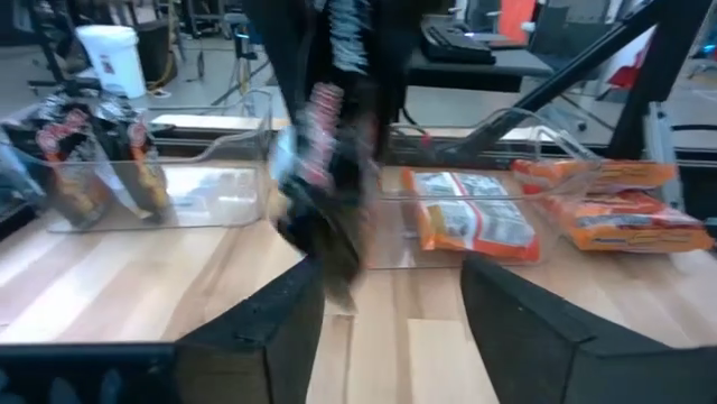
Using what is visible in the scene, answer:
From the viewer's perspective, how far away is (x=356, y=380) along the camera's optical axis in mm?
245

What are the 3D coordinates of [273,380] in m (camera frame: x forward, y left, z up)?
(0.064, 0.016, -0.031)

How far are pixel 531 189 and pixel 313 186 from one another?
1.250 ft

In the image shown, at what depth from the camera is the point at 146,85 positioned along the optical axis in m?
3.550

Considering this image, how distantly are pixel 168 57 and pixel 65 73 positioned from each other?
3.073 feet

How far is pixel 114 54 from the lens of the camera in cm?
320.8

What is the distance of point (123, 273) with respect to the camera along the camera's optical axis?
1.073ft

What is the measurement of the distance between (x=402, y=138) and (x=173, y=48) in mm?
4208

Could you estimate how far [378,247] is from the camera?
0.342 m

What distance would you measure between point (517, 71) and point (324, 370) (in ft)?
2.658

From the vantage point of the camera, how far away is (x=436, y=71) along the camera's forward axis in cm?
83.2

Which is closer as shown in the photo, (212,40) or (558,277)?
(558,277)

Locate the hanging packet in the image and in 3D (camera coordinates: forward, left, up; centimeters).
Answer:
(319, 168), at (13.3, 1.5, 1.3)

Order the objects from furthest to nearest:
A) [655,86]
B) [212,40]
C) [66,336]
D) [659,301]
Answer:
[212,40]
[655,86]
[659,301]
[66,336]

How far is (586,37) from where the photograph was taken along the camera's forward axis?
10.535ft

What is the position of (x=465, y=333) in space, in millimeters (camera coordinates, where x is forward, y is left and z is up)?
(280, -80, -99)

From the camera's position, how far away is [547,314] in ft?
0.223

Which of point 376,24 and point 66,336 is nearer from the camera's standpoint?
point 376,24
